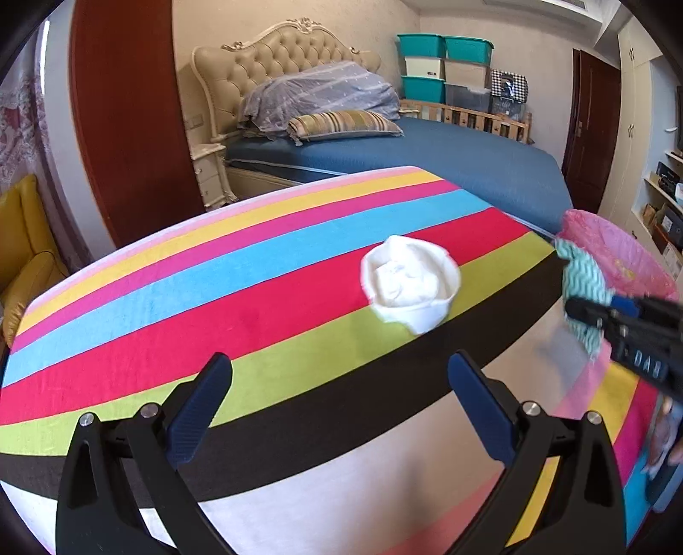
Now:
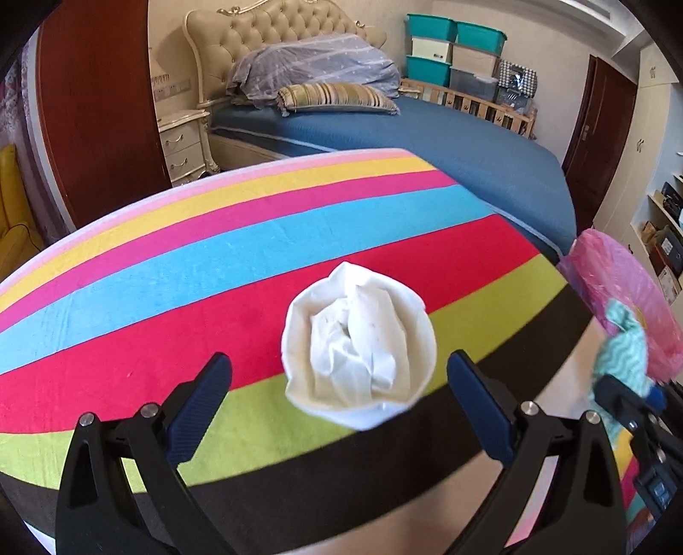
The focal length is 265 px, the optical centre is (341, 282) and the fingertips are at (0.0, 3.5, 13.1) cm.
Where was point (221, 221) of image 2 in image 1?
[286, 224]
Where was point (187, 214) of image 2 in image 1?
[254, 221]
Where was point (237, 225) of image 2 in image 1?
[299, 226]
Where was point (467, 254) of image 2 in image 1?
[473, 234]
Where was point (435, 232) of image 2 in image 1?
[448, 222]
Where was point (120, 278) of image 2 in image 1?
[204, 267]
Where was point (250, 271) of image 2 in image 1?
[319, 253]
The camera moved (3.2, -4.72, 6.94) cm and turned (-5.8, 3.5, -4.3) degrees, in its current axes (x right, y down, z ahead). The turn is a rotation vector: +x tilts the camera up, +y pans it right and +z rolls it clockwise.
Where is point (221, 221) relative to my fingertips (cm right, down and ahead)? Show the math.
Same point in image 1: (286, 224)
Lens distortion: too large to triangulate
Depth: about 21.7 cm
Right of the camera: about -10.8 cm
Down from the camera: about -5.5 cm
From the fingertips = (right, down, depth) - fingertips = (-10.8, -5.5, 21.7) - (0.0, 3.5, 13.1) = (-10.8, -9.0, 8.6) cm
Between the fingers? no
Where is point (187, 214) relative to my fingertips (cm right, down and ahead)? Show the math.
Same point in image 1: (254, 221)
Lens distortion: too large to triangulate
Depth: about 22.3 cm
Right of the camera: about -15.2 cm
Down from the camera: about -6.6 cm
From the fingertips = (right, down, depth) - fingertips = (-15.2, -6.6, 22.3) - (0.0, 3.5, 13.1) = (-15.2, -10.1, 9.2) cm
Between the fingers? no
